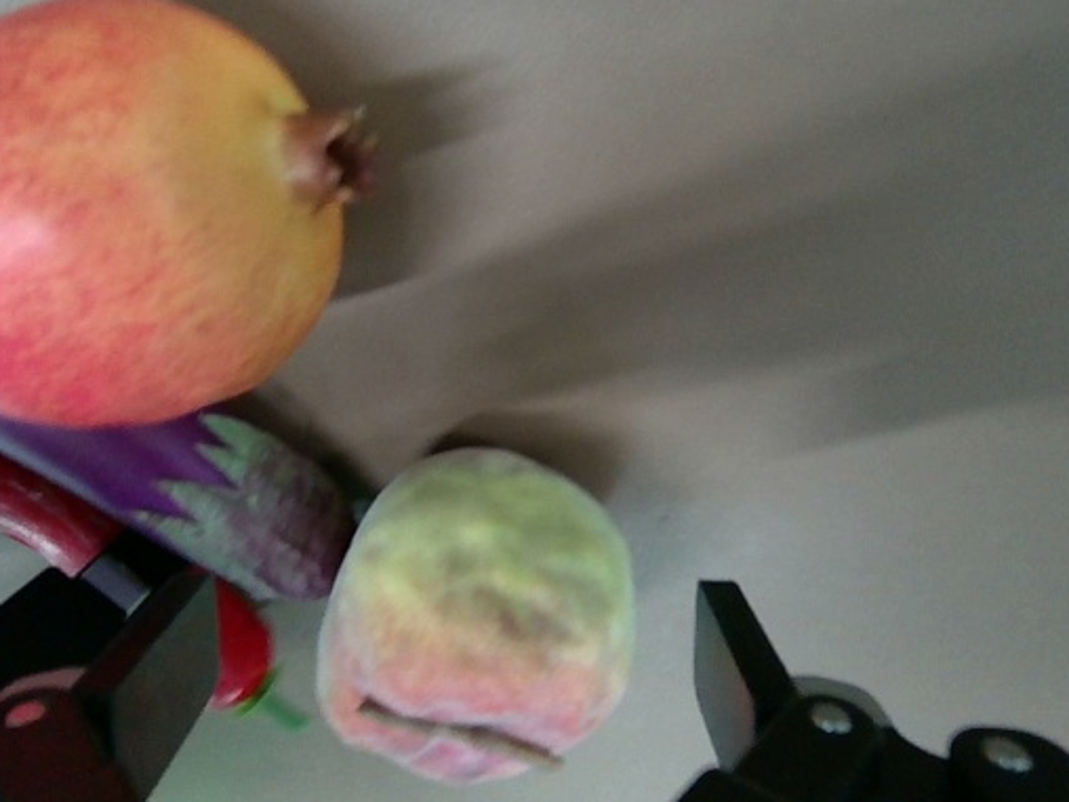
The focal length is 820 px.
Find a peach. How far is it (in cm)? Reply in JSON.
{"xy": [476, 636], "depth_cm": 16.6}
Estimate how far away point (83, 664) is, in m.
0.21
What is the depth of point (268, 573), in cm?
21.2
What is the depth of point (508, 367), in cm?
20.5
